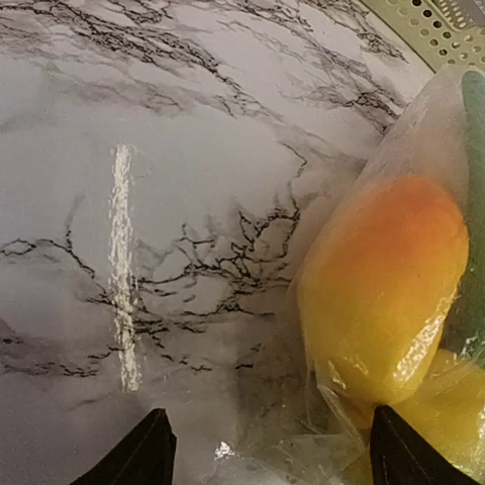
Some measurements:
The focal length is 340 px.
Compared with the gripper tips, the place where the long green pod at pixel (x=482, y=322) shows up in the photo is higher.
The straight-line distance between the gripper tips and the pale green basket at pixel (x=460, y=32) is 329 millimeters.
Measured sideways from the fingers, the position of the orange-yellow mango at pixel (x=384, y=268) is 33 millimeters right.
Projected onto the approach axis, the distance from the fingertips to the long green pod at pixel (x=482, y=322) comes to 23 millimeters.
